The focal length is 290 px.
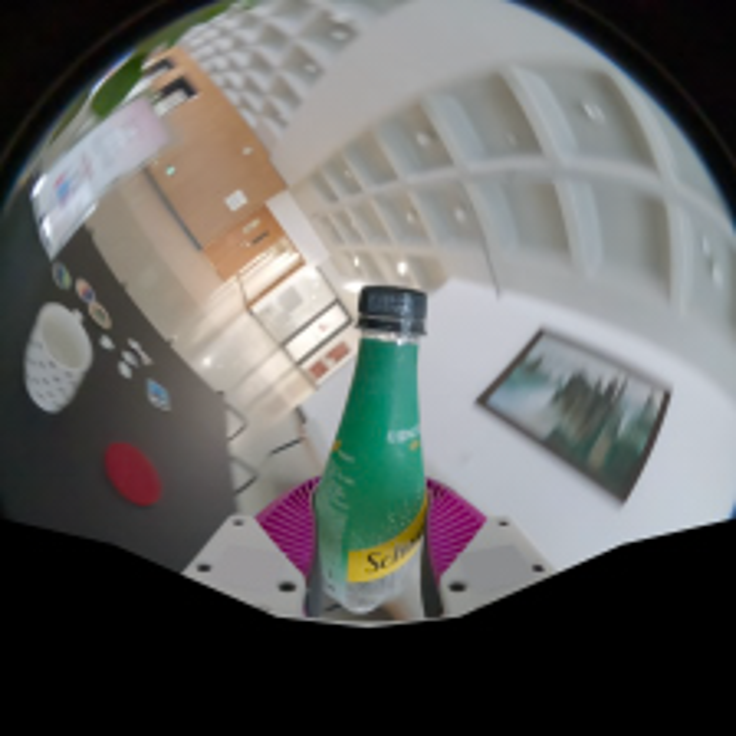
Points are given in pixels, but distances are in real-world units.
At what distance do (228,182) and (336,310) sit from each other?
14.095ft

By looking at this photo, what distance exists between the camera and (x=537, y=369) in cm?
221.2

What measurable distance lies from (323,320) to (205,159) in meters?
5.210

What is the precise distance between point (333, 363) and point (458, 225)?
486.3 cm

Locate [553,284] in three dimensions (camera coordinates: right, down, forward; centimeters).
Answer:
(192.2, -86.0, 243.6)

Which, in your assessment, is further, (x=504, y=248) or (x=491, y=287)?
(x=491, y=287)

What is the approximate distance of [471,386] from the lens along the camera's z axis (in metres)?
2.488

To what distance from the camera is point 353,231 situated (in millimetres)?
5944

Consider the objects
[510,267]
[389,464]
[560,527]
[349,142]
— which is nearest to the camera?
[389,464]

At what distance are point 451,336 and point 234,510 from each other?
301.4 centimetres

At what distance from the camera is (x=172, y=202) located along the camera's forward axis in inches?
175.44

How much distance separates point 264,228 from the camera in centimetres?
594.7

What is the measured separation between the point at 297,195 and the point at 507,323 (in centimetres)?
567.8

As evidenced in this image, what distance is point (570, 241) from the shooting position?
1.853 meters

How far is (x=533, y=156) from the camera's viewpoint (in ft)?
5.401

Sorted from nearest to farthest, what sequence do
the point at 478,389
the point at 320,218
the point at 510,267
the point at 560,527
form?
the point at 560,527
the point at 478,389
the point at 510,267
the point at 320,218

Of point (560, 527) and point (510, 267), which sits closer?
point (560, 527)

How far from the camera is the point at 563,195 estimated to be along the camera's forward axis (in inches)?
61.78

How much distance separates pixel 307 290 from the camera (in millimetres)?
6654

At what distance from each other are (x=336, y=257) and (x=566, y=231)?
5751 mm

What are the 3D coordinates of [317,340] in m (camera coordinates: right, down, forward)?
(-1.263, -0.669, 7.012)

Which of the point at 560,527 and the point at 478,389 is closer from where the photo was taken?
the point at 560,527

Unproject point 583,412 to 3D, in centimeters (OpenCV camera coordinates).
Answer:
(161.5, 34.0, 168.7)
